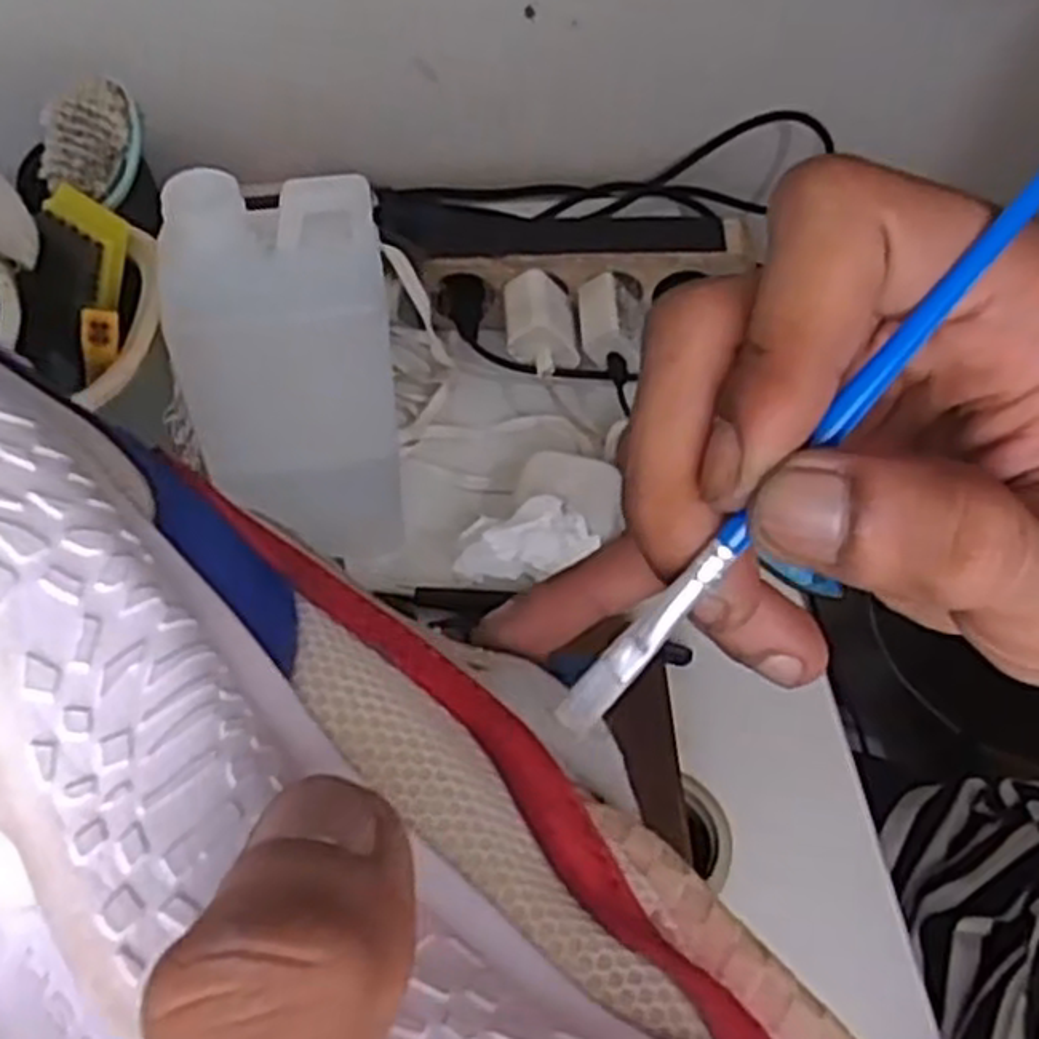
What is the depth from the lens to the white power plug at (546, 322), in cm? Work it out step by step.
Edge pixels: (530, 269), (549, 374)
Actual span parallel to the image plane: about 6.2 cm
Apparent span = sqrt((549 - 530)^2 + (374 - 269)^2) = 107 px
Focal length: about 1050 px
Distance from the camera = focal length * actual span / apparent span = 1050 * 6.2 / 107 = 60.8 cm
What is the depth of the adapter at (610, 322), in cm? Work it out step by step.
Edge pixels: (603, 273), (602, 369)
Actual span parallel to the image plane: about 5.6 cm
Apparent span = sqrt((603 - 602)^2 + (369 - 273)^2) = 96 px
Distance from the camera = focal length * actual span / apparent span = 1050 * 5.6 / 96 = 61.2 cm
